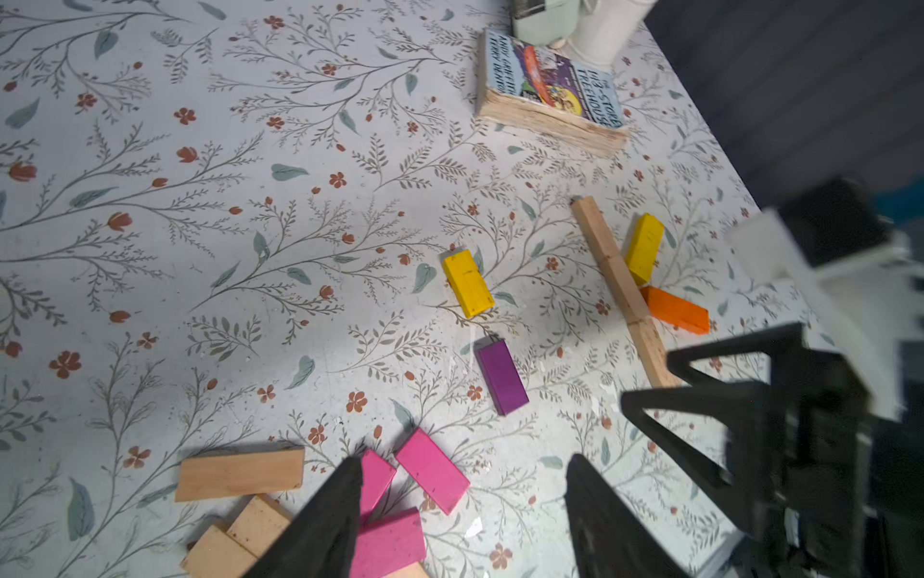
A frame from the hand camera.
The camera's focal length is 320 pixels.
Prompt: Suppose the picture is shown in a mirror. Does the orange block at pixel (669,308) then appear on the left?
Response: yes

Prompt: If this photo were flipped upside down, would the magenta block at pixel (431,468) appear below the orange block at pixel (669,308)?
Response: no

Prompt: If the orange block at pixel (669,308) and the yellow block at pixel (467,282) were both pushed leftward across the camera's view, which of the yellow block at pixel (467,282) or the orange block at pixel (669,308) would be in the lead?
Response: the yellow block

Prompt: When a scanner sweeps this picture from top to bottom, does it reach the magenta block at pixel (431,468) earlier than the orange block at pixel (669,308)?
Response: no

